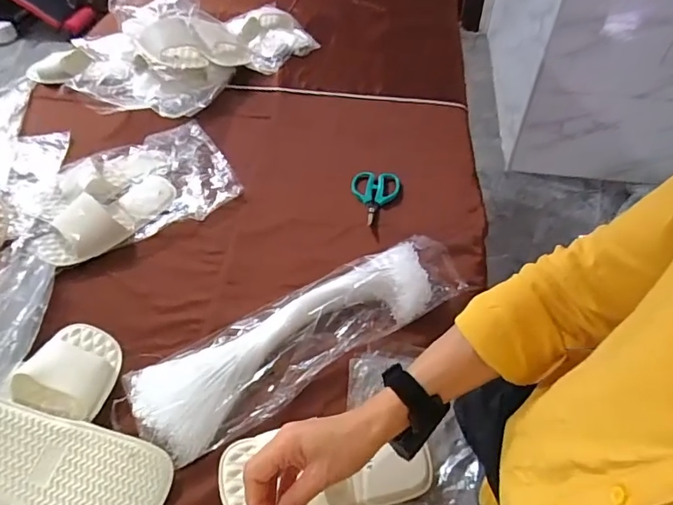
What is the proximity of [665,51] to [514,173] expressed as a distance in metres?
0.63

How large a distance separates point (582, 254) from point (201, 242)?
57.7 cm

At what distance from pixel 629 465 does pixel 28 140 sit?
1.09m

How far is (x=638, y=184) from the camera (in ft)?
6.25

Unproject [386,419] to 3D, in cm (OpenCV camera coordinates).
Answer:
(4.3, 14.5, 41.3)

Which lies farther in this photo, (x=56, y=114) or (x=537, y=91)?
(x=537, y=91)

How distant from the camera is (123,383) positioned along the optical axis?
1.978ft

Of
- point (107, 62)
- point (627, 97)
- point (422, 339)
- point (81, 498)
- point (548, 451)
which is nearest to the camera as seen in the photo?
point (548, 451)

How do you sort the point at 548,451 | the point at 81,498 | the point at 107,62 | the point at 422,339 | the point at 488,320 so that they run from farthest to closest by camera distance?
the point at 107,62 → the point at 422,339 → the point at 81,498 → the point at 488,320 → the point at 548,451

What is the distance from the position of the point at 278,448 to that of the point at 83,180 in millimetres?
630

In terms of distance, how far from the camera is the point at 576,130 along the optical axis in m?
1.82

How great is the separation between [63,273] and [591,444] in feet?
2.39

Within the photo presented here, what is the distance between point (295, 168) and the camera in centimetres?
107.9

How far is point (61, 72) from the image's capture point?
41.85 inches

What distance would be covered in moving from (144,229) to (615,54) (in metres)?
1.64

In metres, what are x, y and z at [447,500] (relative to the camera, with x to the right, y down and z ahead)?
(0.121, 0.271, 0.518)

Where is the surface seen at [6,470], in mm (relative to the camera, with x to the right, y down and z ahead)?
(-337, 222, 485)

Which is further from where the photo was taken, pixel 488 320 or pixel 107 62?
pixel 107 62

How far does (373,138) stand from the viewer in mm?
1082

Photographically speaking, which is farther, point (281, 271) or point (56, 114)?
point (56, 114)

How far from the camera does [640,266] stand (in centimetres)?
33.1

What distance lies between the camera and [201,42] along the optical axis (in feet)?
3.48

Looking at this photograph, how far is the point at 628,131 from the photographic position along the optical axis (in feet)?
5.87
